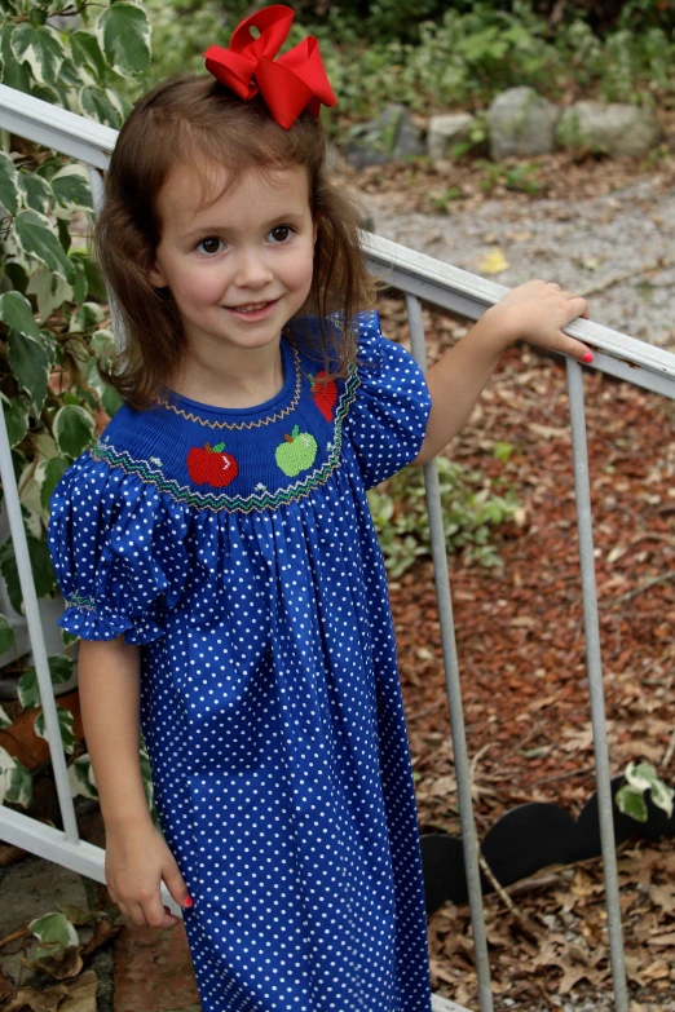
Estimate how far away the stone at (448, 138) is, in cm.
735.2
